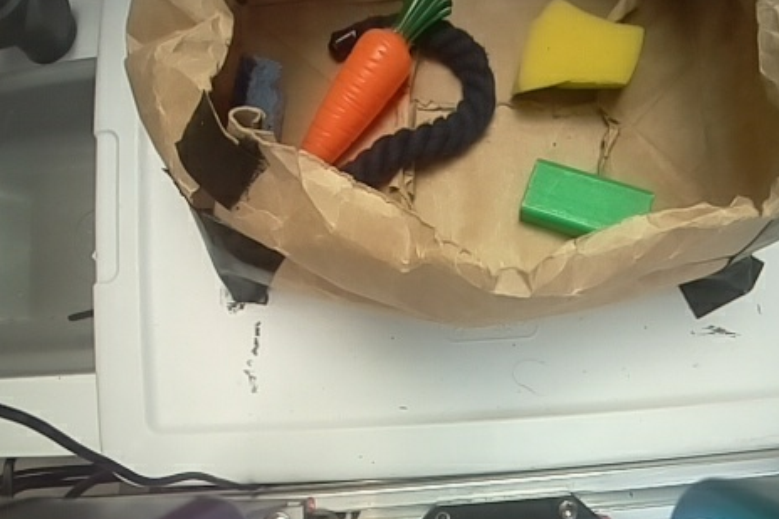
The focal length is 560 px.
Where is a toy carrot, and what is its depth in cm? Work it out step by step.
Location: (375, 73)
Edges: (351, 53), (401, 85)
Apparent size = sqrt((401 - 351)^2 + (85 - 53)^2) = 59 px
Physical size ≈ 2.8 cm
Distance from the camera = focal length * physical size / apparent size = 560 * 2.8 / 59 = 26.6 cm
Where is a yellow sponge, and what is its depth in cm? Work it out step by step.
Location: (576, 51)
Edges: (528, 43), (632, 73)
Apparent size = sqrt((632 - 528)^2 + (73 - 43)^2) = 108 px
Physical size ≈ 5.2 cm
Distance from the camera = focal length * physical size / apparent size = 560 * 5.2 / 108 = 27.0 cm
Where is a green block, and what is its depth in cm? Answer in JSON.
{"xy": [568, 202], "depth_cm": 27.5}
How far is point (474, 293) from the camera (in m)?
0.174
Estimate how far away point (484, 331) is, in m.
0.286
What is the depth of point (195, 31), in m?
0.185
